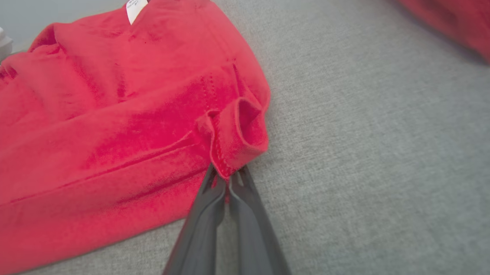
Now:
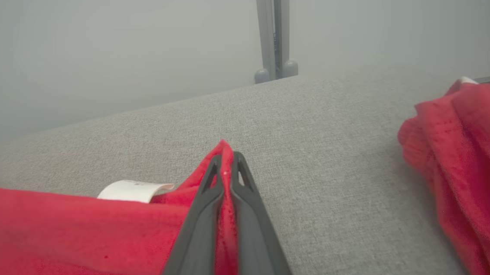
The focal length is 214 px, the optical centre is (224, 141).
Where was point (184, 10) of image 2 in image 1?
out of view
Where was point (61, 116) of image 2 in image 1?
hidden
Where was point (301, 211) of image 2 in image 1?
[262, 3]
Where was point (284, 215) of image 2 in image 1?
[248, 9]
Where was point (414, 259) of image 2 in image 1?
[354, 4]
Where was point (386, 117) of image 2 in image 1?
out of view
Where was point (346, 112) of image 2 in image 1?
out of view
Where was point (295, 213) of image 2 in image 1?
[258, 6]
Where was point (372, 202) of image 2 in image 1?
out of view
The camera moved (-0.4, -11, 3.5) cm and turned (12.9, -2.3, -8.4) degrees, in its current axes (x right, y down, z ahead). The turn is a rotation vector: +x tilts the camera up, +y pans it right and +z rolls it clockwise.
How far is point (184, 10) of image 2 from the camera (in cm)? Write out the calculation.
Same point in image 1: out of view, so can't triangulate
Depth ≈ 44.9 cm
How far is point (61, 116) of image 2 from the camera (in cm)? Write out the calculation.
Same point in image 1: hidden, so can't triangulate
Depth ≈ 62.2 cm
